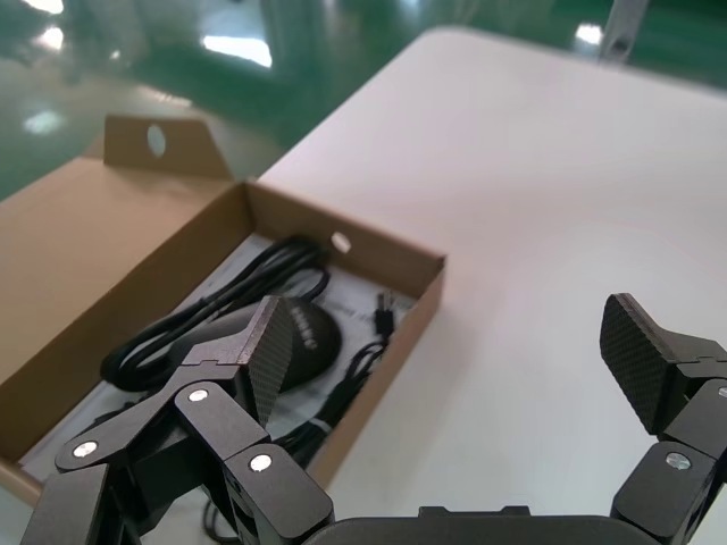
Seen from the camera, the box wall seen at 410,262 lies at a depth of 35.3 centimetres.
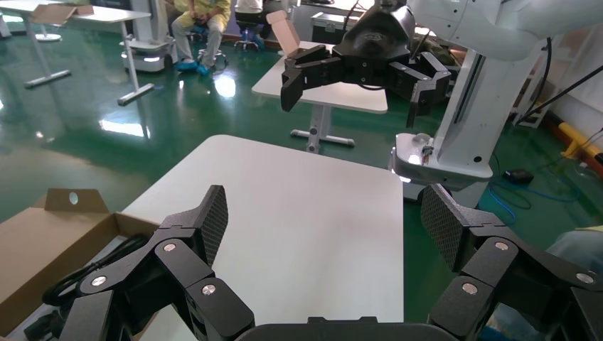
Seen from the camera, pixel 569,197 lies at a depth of 239.8 centimetres.
